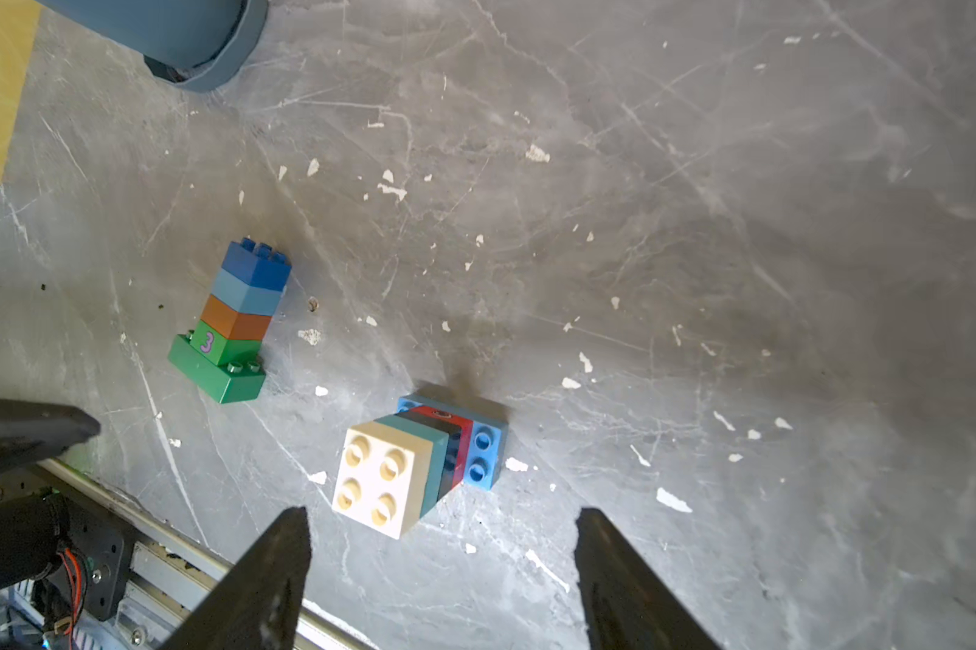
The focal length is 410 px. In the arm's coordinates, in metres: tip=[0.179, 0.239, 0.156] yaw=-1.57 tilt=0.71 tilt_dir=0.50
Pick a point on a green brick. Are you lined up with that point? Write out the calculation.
Green brick: at (231, 382)
Where the gripper would land if lowered vertically: (536, 430)
Error right in the picture ≈ -0.198 m
Error up in the picture ≈ 0.022 m
Picture right, in the arm's axes = (cos(yaw), sin(yaw)) = (cos(-1.57), sin(-1.57)) = (0.001, -1.000)
Picture up, in the arm's axes = (-sin(yaw), cos(yaw)) = (1.000, 0.001)
Move = error right * picture right + error up * picture up = -0.198 * (0.001, -1.000) + 0.022 * (1.000, 0.001) = (0.022, 0.198) m
New position = tip + move = (0.179, 0.239) + (0.022, 0.198) = (0.201, 0.437) m
Distance to move = sqrt(0.022^2 + 0.198^2) = 0.199 m
Lined up (within 0.02 m)? 0.199 >= 0.02, so no
